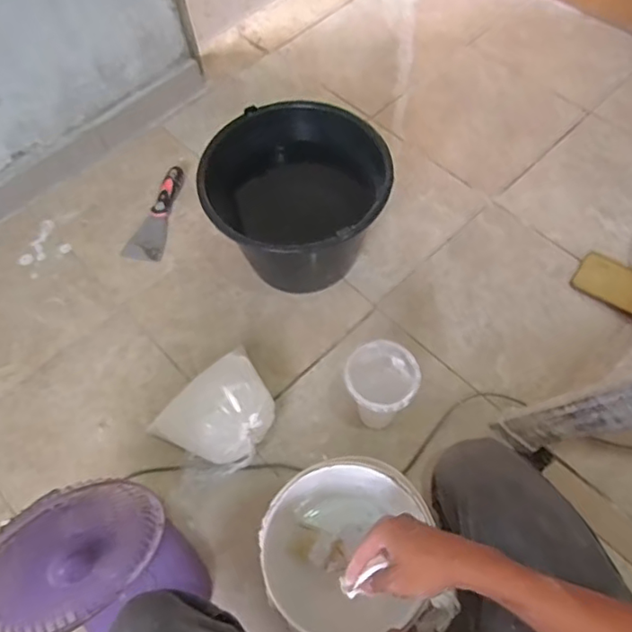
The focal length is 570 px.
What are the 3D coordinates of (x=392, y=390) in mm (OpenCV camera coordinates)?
(103, 101, 772)

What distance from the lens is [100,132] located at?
1.06m

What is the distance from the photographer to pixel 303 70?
3.915 ft

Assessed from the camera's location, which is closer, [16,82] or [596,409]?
[596,409]

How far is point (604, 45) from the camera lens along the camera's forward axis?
1145mm

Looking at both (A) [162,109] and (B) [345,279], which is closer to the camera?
(B) [345,279]

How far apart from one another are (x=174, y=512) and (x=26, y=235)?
0.56 m

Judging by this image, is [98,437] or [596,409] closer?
[596,409]

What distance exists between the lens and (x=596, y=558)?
562 millimetres

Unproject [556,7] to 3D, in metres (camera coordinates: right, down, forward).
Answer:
(0.513, -0.658, 1.225)

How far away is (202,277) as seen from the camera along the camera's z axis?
3.150 ft

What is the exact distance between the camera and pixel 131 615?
517 mm

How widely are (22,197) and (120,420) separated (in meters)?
0.46

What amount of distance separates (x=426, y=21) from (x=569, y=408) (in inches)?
37.39

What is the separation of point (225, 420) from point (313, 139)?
17.15 inches

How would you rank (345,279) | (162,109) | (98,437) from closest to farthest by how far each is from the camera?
1. (98,437)
2. (345,279)
3. (162,109)

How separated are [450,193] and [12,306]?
2.497ft

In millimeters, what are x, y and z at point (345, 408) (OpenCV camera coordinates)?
(43, 137, 848)

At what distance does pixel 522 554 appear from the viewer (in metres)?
0.56

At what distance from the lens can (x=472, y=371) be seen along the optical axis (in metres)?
0.87

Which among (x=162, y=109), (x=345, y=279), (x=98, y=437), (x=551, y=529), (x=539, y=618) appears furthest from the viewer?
(x=162, y=109)

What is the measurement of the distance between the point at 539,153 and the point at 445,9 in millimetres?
444

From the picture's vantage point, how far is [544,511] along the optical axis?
60.2cm
